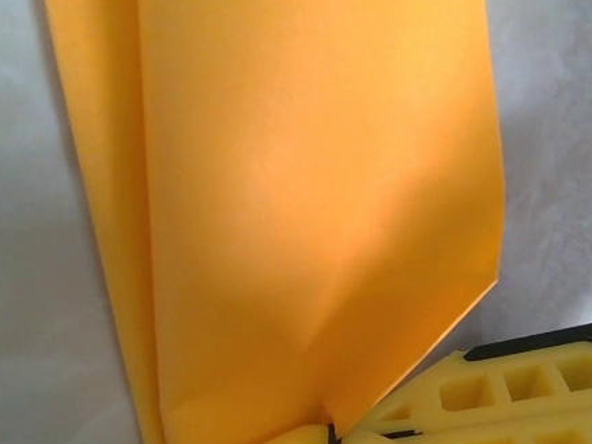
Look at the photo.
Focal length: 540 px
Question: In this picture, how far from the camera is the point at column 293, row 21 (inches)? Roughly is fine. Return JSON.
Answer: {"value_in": 3}

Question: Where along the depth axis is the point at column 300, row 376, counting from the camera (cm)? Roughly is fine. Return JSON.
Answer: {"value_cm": 9}

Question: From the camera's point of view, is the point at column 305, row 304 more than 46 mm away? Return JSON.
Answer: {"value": true}

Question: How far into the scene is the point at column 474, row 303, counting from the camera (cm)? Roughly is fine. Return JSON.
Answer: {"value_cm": 13}

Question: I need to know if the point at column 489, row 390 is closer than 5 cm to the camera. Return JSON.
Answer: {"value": false}

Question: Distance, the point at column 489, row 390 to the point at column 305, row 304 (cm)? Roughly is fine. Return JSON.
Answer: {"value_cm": 5}

